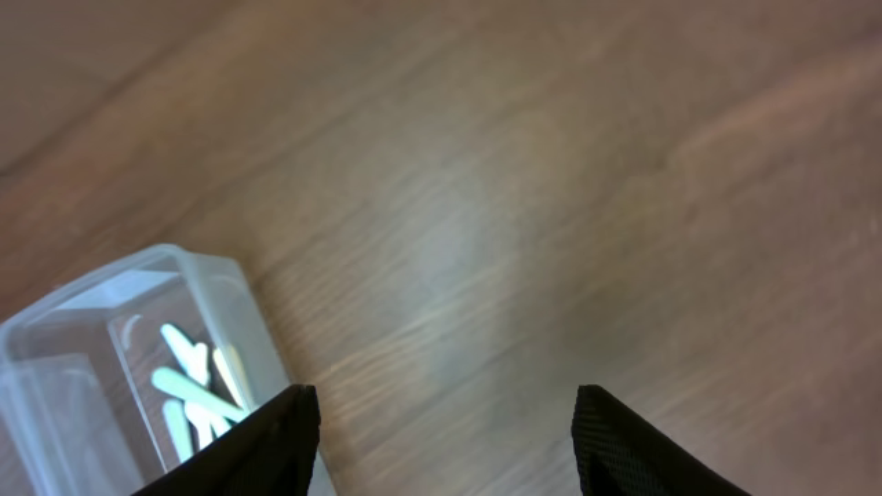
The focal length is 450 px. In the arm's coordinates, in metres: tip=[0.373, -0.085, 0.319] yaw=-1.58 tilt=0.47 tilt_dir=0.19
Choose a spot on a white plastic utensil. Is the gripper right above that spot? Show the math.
White plastic utensil: at (172, 383)
Spot straight below the gripper: (474, 294)
Gap right in the picture ≈ -0.298 m
Gap up in the picture ≈ -0.092 m
Picture right, in the arm's axes = (cos(yaw), sin(yaw)) = (cos(-1.58), sin(-1.58)) = (-0.009, -1.000)
Picture up, in the arm's axes = (-sin(yaw), cos(yaw)) = (1.000, -0.009)
Move = gap right × picture right + gap up × picture up = -0.298 × (-0.009, -1.000) + (-0.092) × (1.000, -0.009) = (-0.089, 0.299) m
Target = tip + move = (0.373, -0.085) + (-0.089, 0.299) = (0.284, 0.214) m
Distance to move = √((-0.089)² + 0.299²) = 0.312 m
Lined up (within 0.02 m)? 0.312 ≥ 0.02, so no
